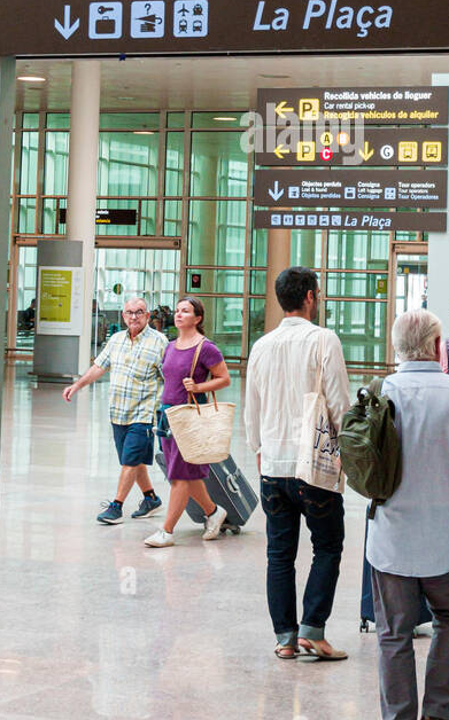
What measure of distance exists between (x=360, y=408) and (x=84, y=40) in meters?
2.15

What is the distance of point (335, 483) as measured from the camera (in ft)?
26.9

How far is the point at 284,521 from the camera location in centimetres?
820

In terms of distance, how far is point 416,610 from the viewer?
22.0ft

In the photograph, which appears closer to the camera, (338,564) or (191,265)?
(338,564)

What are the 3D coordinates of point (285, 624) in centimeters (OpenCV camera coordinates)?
(32, 137, 844)

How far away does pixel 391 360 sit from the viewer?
37512 millimetres

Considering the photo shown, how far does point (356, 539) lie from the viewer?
12.7m

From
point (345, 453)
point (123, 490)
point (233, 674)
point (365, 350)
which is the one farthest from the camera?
point (365, 350)

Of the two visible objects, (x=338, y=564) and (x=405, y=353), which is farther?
(x=338, y=564)

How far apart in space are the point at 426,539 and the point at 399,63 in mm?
22868

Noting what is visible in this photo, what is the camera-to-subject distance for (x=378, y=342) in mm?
41297

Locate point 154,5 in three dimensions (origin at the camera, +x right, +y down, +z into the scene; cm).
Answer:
(-24, -120, 529)

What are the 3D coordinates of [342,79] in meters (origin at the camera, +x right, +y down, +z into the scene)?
(2.54, -6.03, 33.74)

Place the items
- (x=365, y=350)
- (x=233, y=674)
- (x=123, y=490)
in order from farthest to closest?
(x=365, y=350) > (x=123, y=490) > (x=233, y=674)

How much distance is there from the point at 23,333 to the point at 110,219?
3.88 metres

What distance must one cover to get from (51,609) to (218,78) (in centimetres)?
2514

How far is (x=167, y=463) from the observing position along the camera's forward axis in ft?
40.8

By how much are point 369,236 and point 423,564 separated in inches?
1397

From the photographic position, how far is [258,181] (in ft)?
50.8

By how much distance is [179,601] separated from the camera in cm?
994

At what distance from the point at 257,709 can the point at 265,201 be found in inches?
348

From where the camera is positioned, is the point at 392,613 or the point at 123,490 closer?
the point at 392,613
